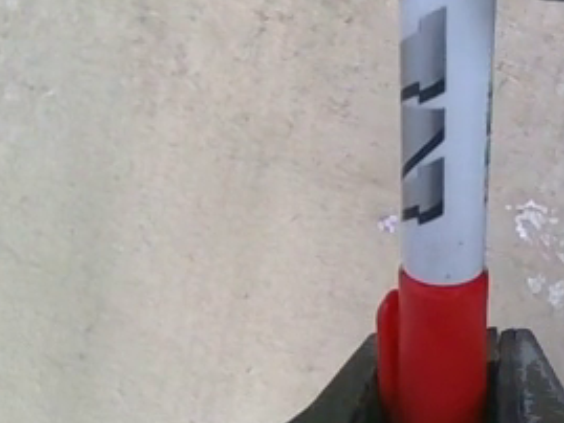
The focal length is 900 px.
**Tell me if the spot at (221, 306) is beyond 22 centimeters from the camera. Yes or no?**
yes

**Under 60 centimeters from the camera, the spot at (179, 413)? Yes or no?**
yes

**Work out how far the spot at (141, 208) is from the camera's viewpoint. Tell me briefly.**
About 28.5 centimeters from the camera.

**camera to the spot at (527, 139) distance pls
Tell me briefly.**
Somewhere near 28.3 centimeters.

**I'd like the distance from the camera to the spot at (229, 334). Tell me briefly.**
Close to 28.2 centimeters.

